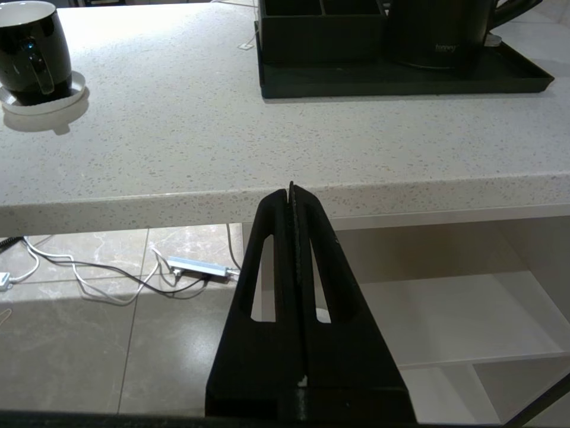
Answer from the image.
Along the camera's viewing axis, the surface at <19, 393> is ninety-nine centimetres out.
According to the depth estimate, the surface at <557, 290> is seventy-two centimetres from the camera.
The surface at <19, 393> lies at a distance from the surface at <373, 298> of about one hundred centimetres.
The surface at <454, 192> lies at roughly thirty-six centimetres from the camera.
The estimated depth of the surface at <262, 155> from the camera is thirty-six centimetres.
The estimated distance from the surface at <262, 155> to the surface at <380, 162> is eleven centimetres.
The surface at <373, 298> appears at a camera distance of seventy-one centimetres.
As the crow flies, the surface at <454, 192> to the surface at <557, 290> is fifty-two centimetres.
